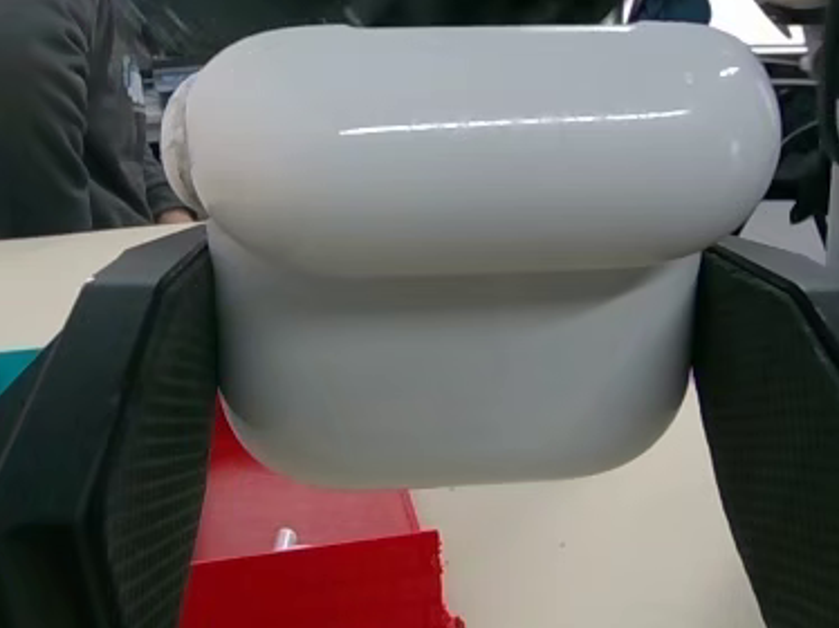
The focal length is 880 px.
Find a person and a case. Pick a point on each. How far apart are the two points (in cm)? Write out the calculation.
Person: at (48, 41), depth: about 85.4 cm
Case: at (463, 243), depth: about 7.9 cm
Gap in the image plane: about 37.1 cm
Depth gap = 85.4 - 7.9 = 77.5 cm
Total distance = sqrt(gap in the image plane^2 + depth gap^2) = sqrt(37.1^2 + 77.5^2) = 85.9 cm
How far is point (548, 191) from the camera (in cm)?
7.7
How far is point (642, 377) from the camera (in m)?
0.090
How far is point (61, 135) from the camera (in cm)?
84.8
